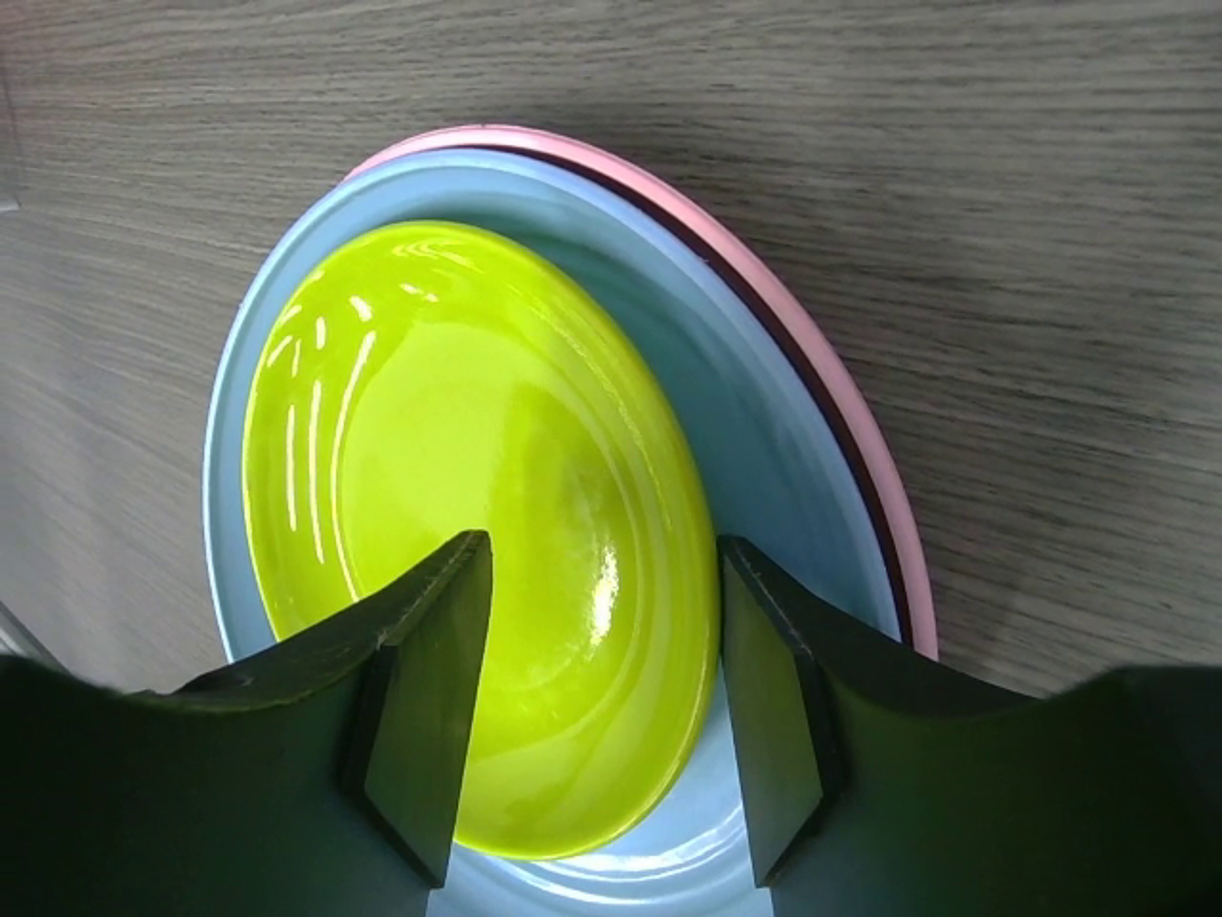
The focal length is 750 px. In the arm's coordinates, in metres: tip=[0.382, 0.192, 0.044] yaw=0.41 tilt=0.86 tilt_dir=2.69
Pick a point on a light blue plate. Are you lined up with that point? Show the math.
Light blue plate: at (774, 469)
Where the gripper would land if it went straight down: (608, 543)
Gap right in the image ≈ 0.035 m
Gap up in the image ≈ 0.022 m
Image right, in the arm's axes = (cos(yaw), sin(yaw)) = (cos(0.41), sin(0.41)) = (0.917, 0.399)
Image up, in the arm's axes = (-sin(yaw), cos(yaw)) = (-0.399, 0.917)
Move = gap right × image right + gap up × image up = 0.035 × (0.917, 0.399) + 0.022 × (-0.399, 0.917) = (0.023, 0.034) m
Goal = tip + move = (0.382, 0.192) + (0.023, 0.034) = (0.405, 0.226) m
Distance to move = √(0.023² + 0.034²) = 0.041 m
Lined up (within 0.02 m)? 0.041 ≥ 0.02, so no
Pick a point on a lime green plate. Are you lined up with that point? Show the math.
Lime green plate: at (443, 390)
Where the gripper would land if it went straight down: (608, 543)
Gap right in the image ≈ -0.047 m
Gap up in the image ≈ 0.026 m
Image right, in the arm's axes = (cos(yaw), sin(yaw)) = (cos(0.41), sin(0.41)) = (0.917, 0.399)
Image up, in the arm's axes = (-sin(yaw), cos(yaw)) = (-0.399, 0.917)
Move = gap right × image right + gap up × image up = -0.047 × (0.917, 0.399) + 0.026 × (-0.399, 0.917) = (-0.053, 0.005) m
Goal = tip + move = (0.382, 0.192) + (-0.053, 0.005) = (0.329, 0.197) m
Distance to move = √((-0.053)² + 0.005²) = 0.053 m
Lined up (within 0.02 m)? 0.053 ≥ 0.02, so no
